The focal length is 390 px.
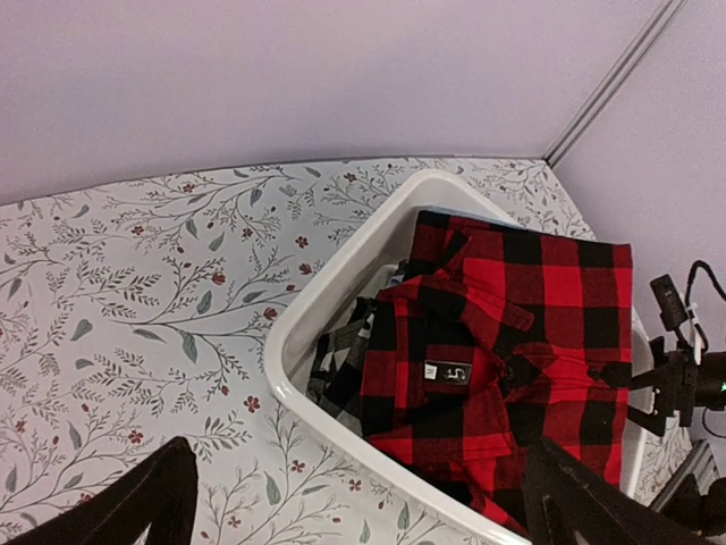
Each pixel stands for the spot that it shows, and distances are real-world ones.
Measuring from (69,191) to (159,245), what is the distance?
18.0 centimetres

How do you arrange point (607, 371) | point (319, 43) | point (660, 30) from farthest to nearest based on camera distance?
point (660, 30), point (319, 43), point (607, 371)

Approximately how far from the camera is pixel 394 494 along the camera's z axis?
36.2 cm

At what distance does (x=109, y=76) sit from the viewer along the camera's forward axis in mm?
335

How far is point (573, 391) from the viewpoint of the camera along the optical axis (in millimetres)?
273

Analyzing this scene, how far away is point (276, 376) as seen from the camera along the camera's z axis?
23.3 centimetres

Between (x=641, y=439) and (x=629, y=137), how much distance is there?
2.025ft

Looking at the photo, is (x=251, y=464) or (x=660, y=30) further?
(x=660, y=30)

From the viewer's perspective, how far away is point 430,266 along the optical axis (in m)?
0.345

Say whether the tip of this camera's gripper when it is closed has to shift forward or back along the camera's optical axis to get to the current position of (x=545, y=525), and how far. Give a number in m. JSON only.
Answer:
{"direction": "back", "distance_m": 0.017}

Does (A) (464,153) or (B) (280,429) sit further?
(A) (464,153)

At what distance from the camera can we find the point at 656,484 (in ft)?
1.457

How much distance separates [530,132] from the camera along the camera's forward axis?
720mm

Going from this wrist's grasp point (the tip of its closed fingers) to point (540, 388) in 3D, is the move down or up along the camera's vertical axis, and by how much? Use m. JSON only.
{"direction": "down", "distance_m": 0.046}

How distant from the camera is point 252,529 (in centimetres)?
30.6

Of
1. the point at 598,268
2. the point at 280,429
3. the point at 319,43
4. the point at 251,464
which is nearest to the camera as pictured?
the point at 598,268

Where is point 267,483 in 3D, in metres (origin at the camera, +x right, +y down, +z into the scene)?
(-0.091, 0.213, 0.335)

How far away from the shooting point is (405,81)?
507 mm

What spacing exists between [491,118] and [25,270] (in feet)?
2.514

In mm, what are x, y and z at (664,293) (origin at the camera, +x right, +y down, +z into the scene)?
(299, 26, 297)

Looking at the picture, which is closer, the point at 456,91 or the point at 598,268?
the point at 598,268

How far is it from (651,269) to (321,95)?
703mm

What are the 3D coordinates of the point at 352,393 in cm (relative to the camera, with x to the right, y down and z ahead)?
(-0.6, 11.4, 33.8)

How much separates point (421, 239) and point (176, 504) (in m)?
0.320

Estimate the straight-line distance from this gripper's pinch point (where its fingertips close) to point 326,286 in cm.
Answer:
18.8

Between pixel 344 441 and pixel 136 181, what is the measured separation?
1.466 ft

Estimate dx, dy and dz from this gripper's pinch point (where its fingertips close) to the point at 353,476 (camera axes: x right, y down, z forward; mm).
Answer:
(-7, 165, 268)
